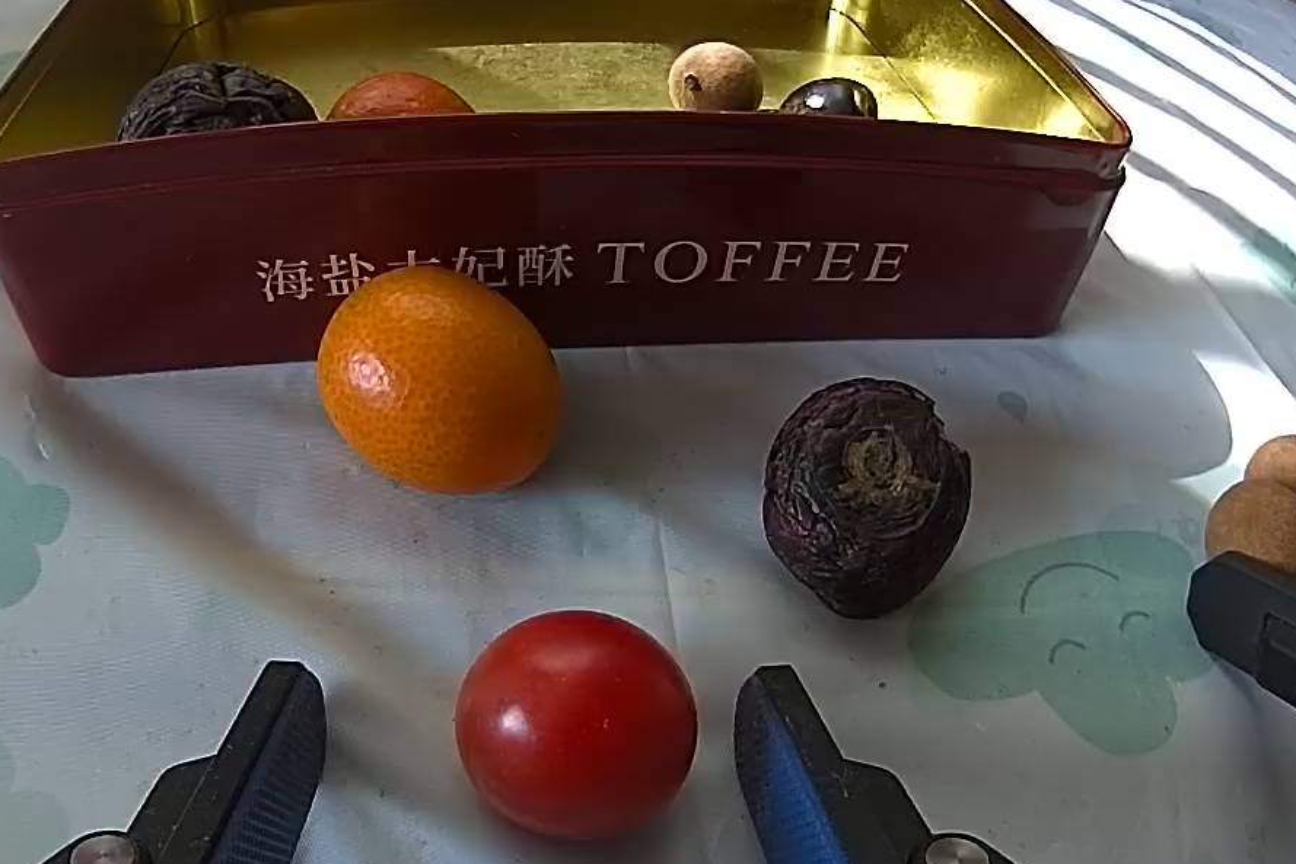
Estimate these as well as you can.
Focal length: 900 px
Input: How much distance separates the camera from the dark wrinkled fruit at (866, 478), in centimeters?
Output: 13cm
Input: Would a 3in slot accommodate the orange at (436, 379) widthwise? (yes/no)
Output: Yes
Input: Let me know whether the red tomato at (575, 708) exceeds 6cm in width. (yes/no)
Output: No
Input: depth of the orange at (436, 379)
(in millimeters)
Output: 131mm
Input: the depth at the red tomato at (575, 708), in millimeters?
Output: 99mm
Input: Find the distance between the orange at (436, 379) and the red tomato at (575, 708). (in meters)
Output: 0.05m
